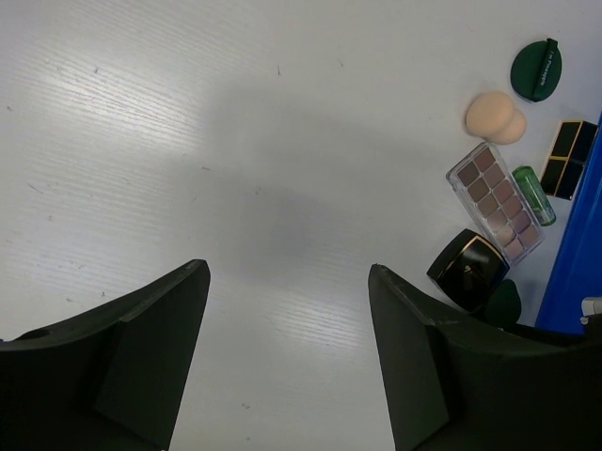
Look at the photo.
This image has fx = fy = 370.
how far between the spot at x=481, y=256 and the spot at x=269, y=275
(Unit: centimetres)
About 20.7cm.
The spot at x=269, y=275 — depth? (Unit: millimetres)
About 333mm.
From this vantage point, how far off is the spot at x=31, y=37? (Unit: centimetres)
About 24.9cm.
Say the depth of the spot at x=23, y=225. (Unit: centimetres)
About 27.7cm.
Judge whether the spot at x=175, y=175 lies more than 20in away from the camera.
No.
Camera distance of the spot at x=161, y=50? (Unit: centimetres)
About 26.9cm.
